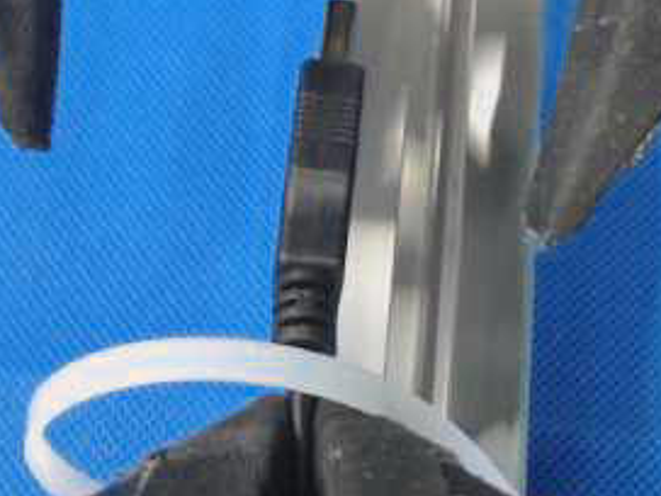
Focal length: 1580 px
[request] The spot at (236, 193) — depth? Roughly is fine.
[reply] about 260 mm
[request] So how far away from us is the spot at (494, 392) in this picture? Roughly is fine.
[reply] about 212 mm
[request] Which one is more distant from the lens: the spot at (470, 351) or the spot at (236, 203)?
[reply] the spot at (236, 203)
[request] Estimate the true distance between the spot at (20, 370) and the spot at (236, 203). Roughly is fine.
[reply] about 45 mm
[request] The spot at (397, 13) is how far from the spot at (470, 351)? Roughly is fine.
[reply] about 60 mm
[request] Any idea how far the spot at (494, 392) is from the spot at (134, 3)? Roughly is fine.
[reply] about 107 mm
